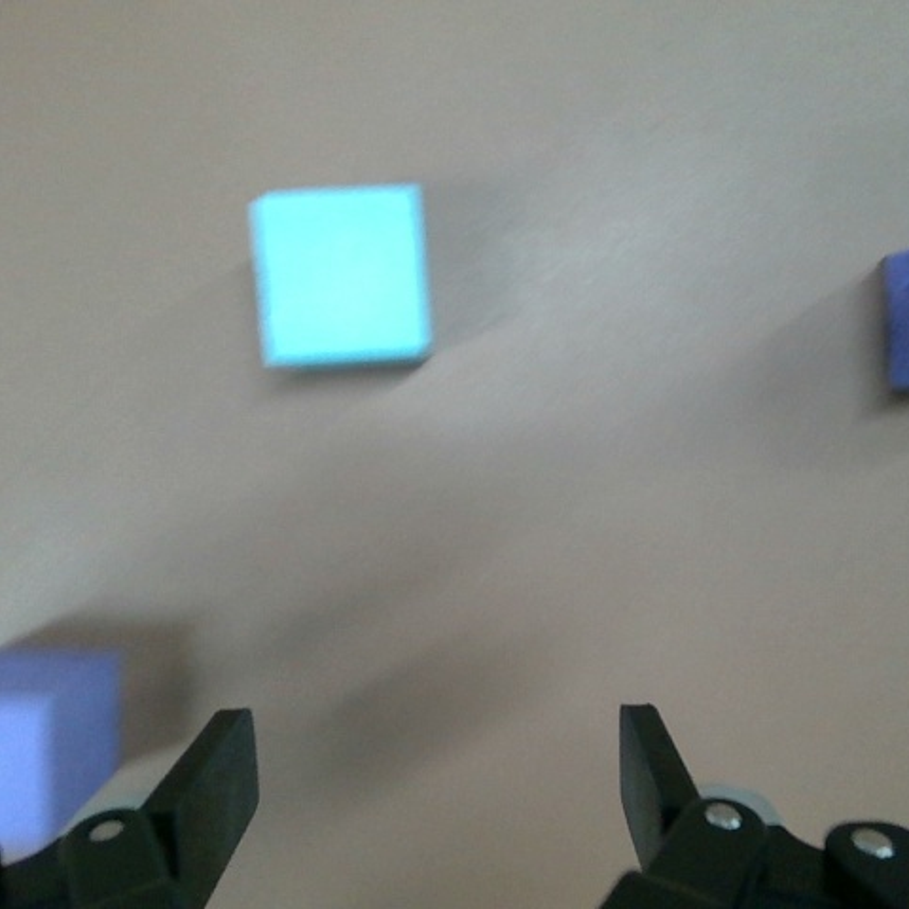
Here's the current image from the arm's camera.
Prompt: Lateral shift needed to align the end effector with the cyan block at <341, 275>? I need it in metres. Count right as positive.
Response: -0.043

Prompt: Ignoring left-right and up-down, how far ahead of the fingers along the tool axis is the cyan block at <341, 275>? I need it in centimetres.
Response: 12.8

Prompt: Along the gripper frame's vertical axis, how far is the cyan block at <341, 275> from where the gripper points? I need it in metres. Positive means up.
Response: 0.115

